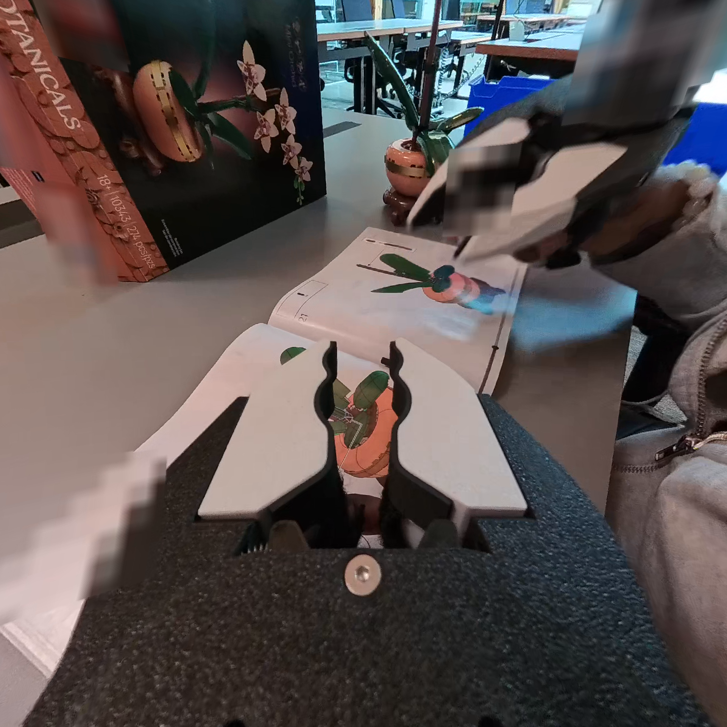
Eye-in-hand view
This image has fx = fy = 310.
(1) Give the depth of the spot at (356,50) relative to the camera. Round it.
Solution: It's 215 cm away.
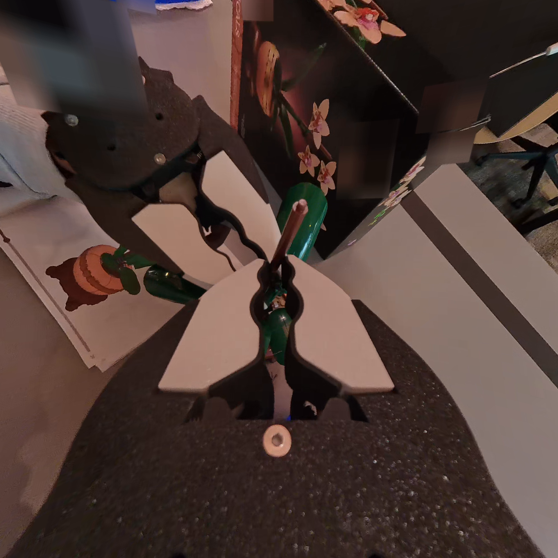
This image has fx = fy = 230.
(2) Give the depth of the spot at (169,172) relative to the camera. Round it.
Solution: It's 14 cm away.
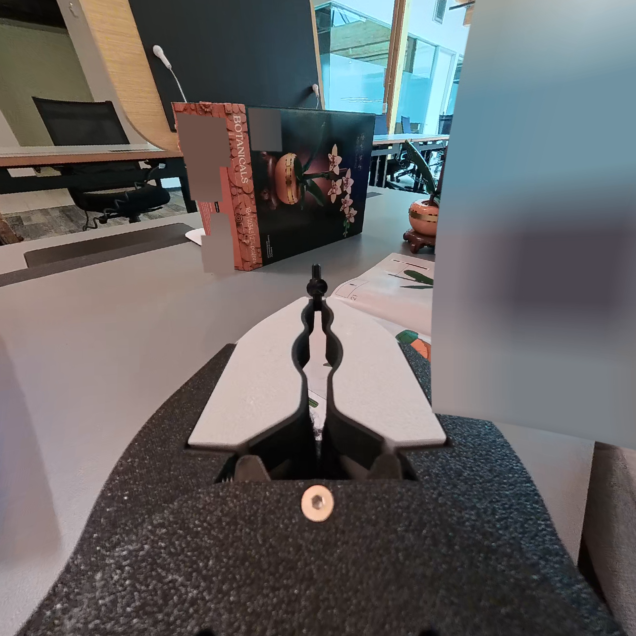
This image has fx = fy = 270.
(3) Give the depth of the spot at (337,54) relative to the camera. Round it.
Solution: It's 464 cm away.
